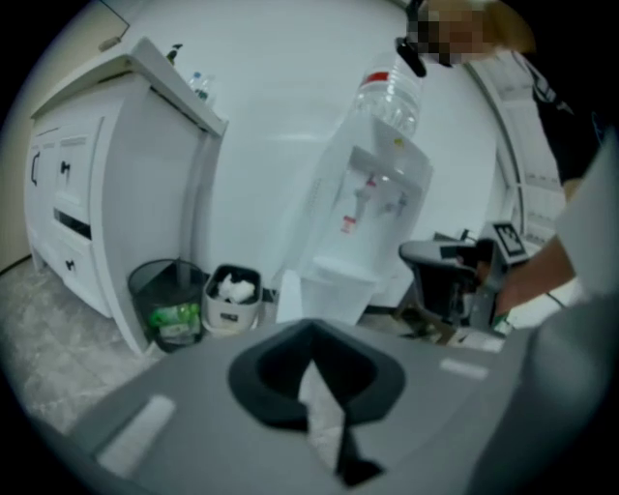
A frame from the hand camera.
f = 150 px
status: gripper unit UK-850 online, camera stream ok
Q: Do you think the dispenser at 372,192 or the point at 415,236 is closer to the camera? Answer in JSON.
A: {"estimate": "dispenser at 372,192"}
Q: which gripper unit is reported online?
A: The gripper unit online is UK-850.
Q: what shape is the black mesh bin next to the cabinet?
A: Round, roughly cylindrical
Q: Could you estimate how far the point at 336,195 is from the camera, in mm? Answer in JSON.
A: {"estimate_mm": 312}
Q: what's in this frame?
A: A fisheye view of a room with a white water dispenser against the wall, a white cabinet on the left, two bins on the floor and a partly visible person on the right.
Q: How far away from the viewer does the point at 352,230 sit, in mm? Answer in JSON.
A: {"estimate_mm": 377}
